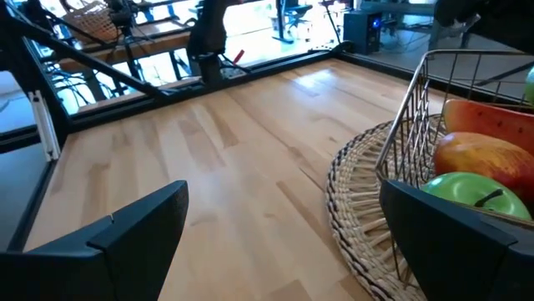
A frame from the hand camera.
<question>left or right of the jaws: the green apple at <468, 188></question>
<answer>Right</answer>
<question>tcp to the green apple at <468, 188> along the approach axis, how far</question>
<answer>0.088m</answer>
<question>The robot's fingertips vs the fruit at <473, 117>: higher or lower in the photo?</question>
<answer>Lower</answer>
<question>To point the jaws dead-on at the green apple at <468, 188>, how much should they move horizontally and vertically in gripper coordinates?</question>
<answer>0.146m right, 0.044m down</answer>
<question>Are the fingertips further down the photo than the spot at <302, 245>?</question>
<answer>No</answer>
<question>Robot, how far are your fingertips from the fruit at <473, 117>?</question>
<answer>0.310m</answer>
